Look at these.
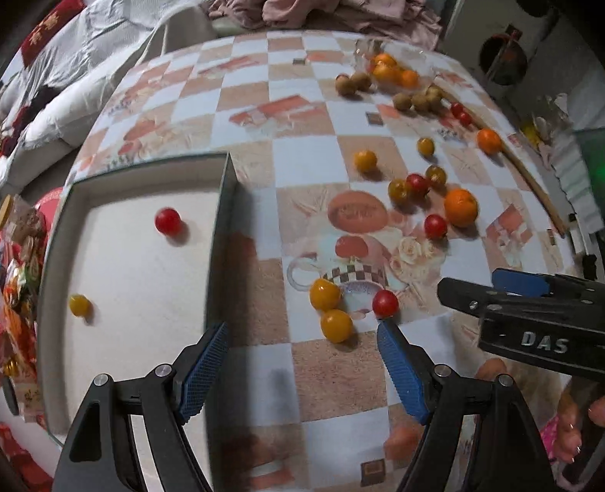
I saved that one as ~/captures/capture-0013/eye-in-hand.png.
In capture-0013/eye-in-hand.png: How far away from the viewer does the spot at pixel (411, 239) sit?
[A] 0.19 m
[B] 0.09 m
A
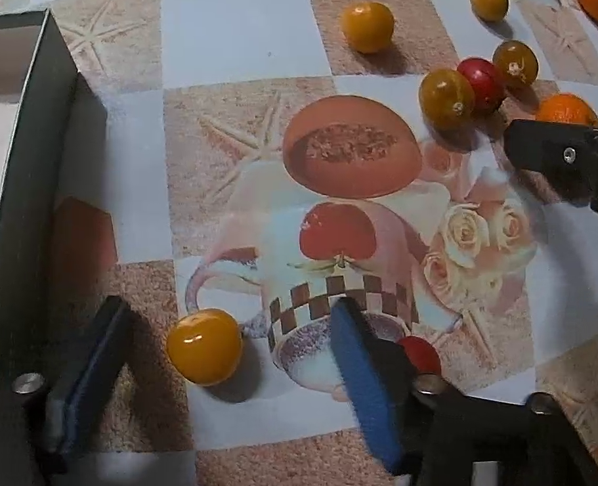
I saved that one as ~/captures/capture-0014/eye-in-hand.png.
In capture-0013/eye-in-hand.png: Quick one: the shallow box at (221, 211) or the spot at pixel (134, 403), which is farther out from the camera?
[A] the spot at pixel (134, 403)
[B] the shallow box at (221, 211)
B
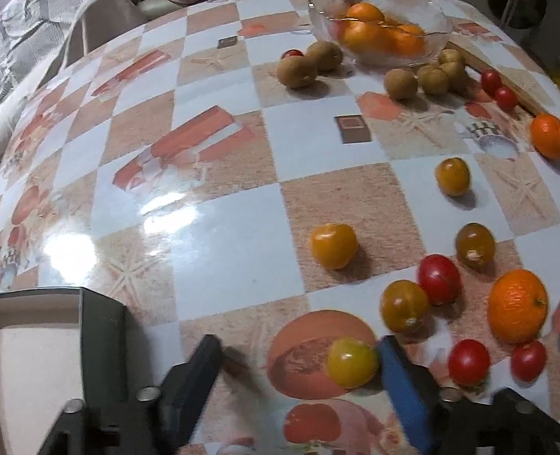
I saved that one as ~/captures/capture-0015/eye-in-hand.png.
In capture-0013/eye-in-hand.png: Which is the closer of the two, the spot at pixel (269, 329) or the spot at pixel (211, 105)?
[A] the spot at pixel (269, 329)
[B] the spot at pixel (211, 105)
A
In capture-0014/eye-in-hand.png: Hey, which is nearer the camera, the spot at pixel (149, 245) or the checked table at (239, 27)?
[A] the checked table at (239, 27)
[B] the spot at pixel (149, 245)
B
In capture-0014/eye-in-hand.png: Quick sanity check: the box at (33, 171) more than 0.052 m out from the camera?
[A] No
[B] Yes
B
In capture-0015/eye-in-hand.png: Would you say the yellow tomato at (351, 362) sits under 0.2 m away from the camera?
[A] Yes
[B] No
A
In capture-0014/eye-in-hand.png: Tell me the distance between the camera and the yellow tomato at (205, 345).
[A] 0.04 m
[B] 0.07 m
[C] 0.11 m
C
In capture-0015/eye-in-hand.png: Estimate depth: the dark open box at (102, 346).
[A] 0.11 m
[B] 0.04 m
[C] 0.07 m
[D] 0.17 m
A
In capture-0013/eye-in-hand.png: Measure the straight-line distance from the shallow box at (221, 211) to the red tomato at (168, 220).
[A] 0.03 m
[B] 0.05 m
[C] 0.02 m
B
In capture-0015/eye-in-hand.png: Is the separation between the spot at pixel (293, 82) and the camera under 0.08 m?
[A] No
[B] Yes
A
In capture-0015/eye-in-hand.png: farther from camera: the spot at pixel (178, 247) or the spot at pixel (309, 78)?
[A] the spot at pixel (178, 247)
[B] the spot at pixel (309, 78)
B
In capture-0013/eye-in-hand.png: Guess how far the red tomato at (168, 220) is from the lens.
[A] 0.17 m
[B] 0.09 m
A
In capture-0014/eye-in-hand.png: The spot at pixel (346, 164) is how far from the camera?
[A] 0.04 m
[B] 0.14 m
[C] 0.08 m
B
